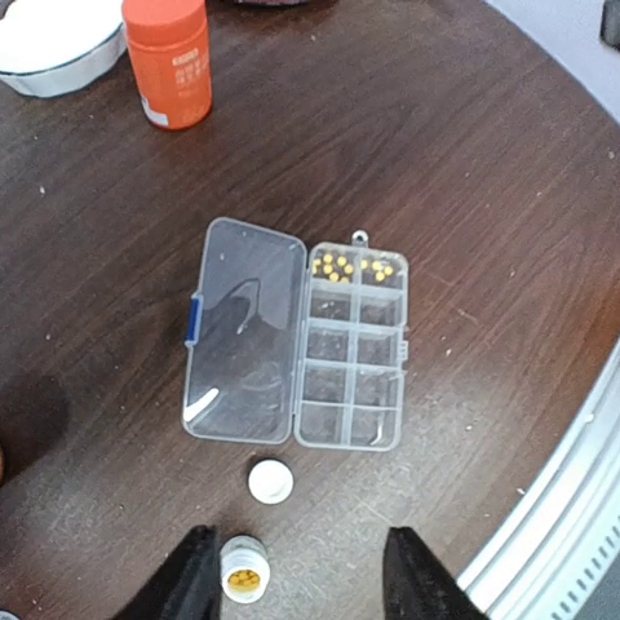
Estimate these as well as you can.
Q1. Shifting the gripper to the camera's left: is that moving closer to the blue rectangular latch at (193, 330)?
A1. Yes

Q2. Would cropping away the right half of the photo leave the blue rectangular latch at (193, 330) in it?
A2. Yes

